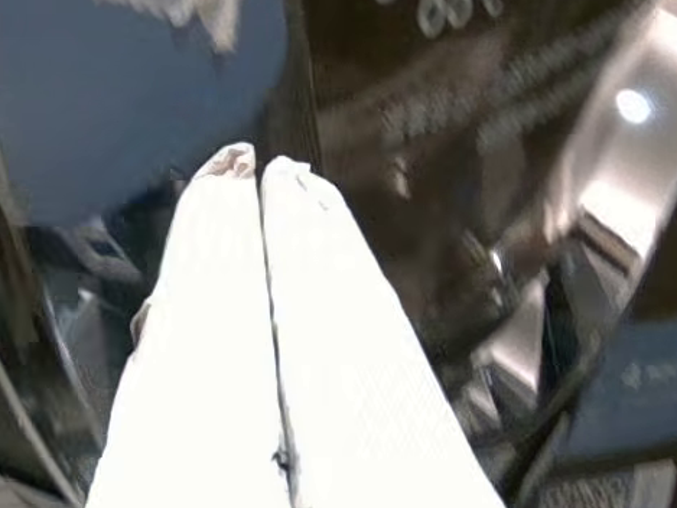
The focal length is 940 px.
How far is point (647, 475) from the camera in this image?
0.695 meters

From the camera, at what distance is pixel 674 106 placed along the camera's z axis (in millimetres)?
554

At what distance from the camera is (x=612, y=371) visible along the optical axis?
2.098 feet

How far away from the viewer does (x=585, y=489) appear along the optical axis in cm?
68.0
